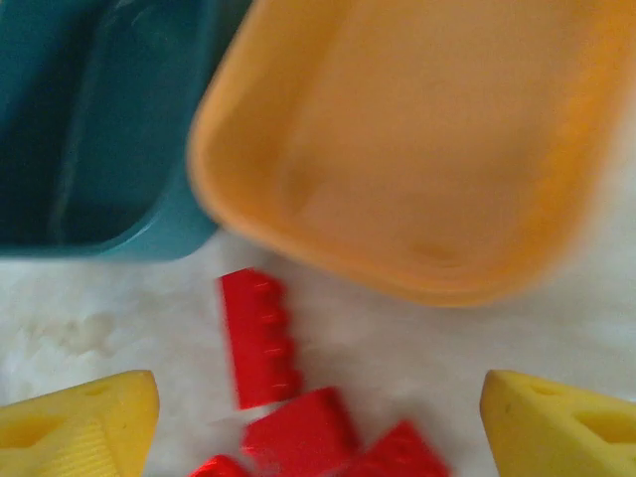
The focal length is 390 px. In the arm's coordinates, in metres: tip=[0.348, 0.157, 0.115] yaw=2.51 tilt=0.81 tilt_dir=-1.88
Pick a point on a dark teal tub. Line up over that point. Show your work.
Dark teal tub: at (104, 79)
Where the gripper would land: (388, 378)
Gap right in the picture ≈ -0.203 m
Gap up in the picture ≈ 0.217 m
Picture right, in the arm's axes = (cos(yaw), sin(yaw)) = (cos(2.51), sin(2.51)) = (-0.807, 0.590)
Picture up, in the arm's axes = (-sin(yaw), cos(yaw)) = (-0.590, -0.807)
Move = gap right × picture right + gap up × picture up = -0.203 × (-0.807, 0.590) + 0.217 × (-0.590, -0.807) = (0.036, -0.295) m
New position = tip + move = (0.348, 0.157) + (0.036, -0.295) = (0.384, -0.138) m
Length of the move = √(0.036² + (-0.295)²) = 0.297 m
Lined up before the move (within 0.02 m)? 0.297 ≥ 0.02, so no
